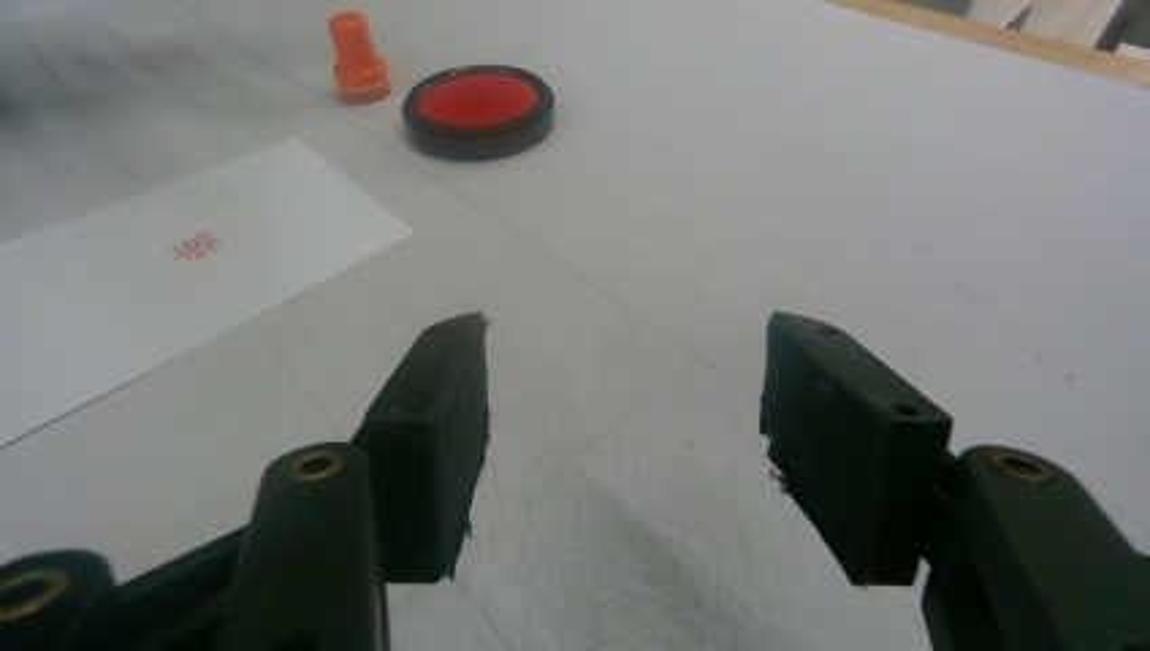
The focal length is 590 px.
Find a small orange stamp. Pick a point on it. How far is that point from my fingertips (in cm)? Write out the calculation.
Where the fingertips would meet: pixel (620, 359), depth ≈ 11.2 cm
Small orange stamp: pixel (359, 58), depth ≈ 28.4 cm
Ahead = object depth − fingertip depth = 28.4 − 11.2 = 17.2 cm
Right of the fingertips ≈ -11.3 cm
Down from the fingertips ≈ -13.5 cm
Total distance = √(ahead² + right² + down²) = √(17.2² + (-11.3)² + (-13.5)²) = 24.6 cm
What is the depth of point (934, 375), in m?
0.171
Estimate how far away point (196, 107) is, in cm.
29.3
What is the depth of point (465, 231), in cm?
22.1
